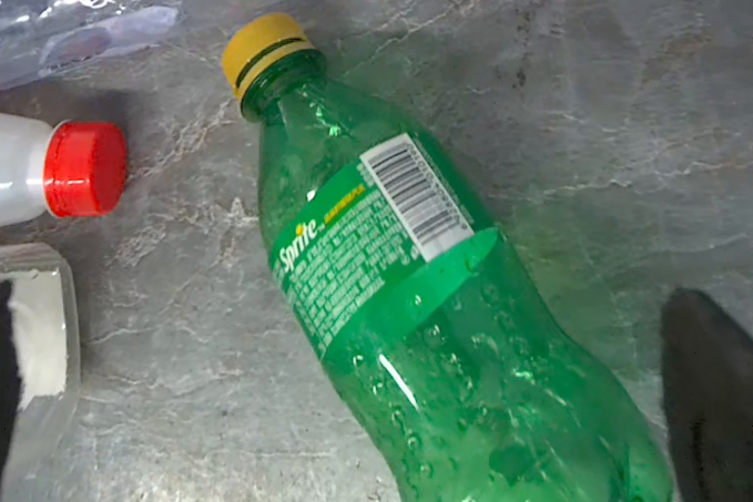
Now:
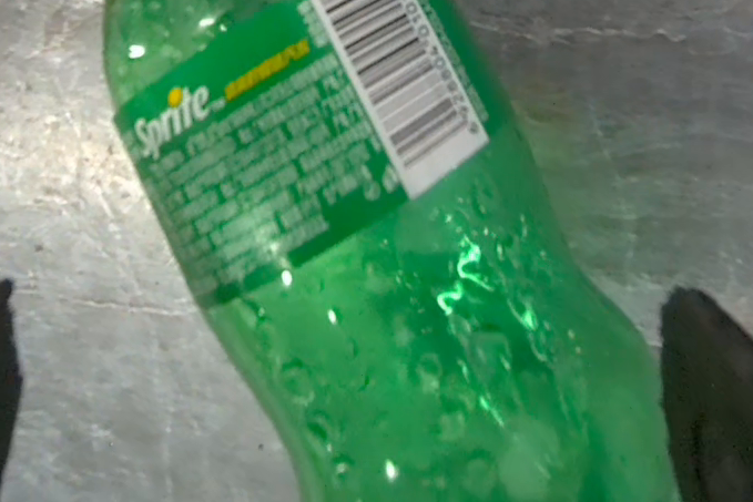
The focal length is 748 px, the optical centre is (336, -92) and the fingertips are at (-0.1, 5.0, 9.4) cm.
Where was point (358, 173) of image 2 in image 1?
[397, 251]
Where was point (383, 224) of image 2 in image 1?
[414, 279]
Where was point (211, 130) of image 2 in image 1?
[318, 243]
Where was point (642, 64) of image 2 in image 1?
[608, 206]
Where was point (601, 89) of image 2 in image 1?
[585, 228]
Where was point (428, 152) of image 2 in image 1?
[435, 237]
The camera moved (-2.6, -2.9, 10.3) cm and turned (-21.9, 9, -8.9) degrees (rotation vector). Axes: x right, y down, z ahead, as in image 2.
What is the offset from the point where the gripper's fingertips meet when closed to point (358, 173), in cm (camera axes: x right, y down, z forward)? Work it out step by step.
Match in image 1: (397, 251)
Lens distortion: small
Corrected for the turn = (397, 251) rotated by (21.9, -9, 8.9) degrees = (250, -59)
Disparity in y = -59 − 173 = -232 px
Pixels from centre = -59 − (-92) = 33 px
Depth = (focal length × move down − pixels from centre × move ahead) / disparity = (748 × (-2.9) − 33 × 10.3) / (-232) = (-2169.2 − 339.9) / (-232) = -2509.1 / (-232) = 10.8 cm
Right of the camera ≈ 0.3 cm
Down from the camera ≈ 3.6 cm
Offset = (right, down, depth) − fingertips = (0.3, 3.6, 10.8) − (-0.1, 5.0, 9.4) = (0.4, -1.4, 1.4) cm
If I closed now, would that point be between the fingertips? no
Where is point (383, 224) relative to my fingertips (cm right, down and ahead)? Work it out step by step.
Match in image 1: (414, 279)
Lens distortion: small
Corrected for the turn = (414, 279) rotated by (21.9, -9, 8.9) degrees = (262, -35)
Disparity in y = -35 − 224 = -259 px
Pixels from centre = -35 − (-92) = 57 px
Depth = (focal length × move down − pixels from centre × move ahead) / disparity = (748 × (-2.9) − 57 × 10.3) / (-259) = (-2169.2 − 587.1) / (-259) = -2756.3 / (-259) = 10.6 cm
Right of the camera ≈ 0.7 cm
Down from the camera ≈ 4.2 cm
Offset = (right, down, depth) − fingertips = (0.7, 4.2, 10.6) − (-0.1, 5.0, 9.4) = (0.8, -0.8, 1.2) cm
If I closed now, would that point be between the fingertips? maybe
